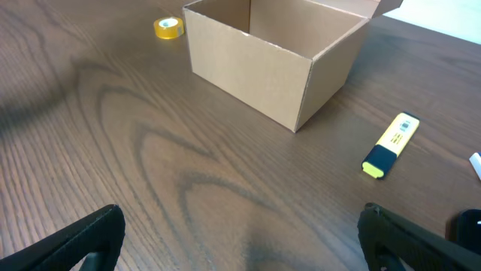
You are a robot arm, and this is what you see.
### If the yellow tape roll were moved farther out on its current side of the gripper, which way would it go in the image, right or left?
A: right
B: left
B

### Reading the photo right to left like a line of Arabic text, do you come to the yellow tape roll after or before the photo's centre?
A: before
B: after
B

